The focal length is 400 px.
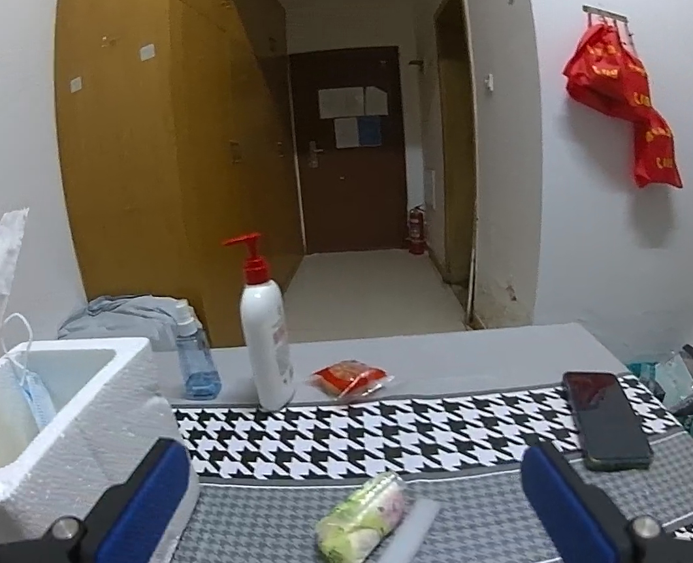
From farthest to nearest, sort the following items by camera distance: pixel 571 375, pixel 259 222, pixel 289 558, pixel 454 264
pixel 454 264 > pixel 259 222 > pixel 571 375 > pixel 289 558

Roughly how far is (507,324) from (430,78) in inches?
86.49

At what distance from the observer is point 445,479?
323 mm

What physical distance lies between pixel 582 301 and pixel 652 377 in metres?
0.53

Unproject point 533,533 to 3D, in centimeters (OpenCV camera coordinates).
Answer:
(15.1, 19.7, 24.7)

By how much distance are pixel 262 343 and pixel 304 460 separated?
0.430 ft

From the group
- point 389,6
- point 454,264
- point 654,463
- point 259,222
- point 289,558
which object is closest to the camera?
point 289,558

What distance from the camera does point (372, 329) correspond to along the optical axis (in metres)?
2.37

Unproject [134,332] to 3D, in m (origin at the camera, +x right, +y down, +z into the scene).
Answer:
(-0.748, 0.161, 1.267)

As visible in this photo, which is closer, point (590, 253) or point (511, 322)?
point (590, 253)

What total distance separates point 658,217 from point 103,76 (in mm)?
2242

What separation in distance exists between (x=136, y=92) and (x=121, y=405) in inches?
57.90

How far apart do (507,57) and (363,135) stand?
8.055 ft

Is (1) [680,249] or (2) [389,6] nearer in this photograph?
(1) [680,249]

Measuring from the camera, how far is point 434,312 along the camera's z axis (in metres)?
2.53

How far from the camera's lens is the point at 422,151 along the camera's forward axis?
12.124ft

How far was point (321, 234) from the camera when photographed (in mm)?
4039

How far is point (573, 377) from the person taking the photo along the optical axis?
425 mm

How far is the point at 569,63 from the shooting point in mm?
1026

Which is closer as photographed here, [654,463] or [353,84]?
[654,463]

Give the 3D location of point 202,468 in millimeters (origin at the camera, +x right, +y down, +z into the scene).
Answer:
(-149, 186, 356)

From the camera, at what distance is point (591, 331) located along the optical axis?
1.37 metres

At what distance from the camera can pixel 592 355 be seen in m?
0.49
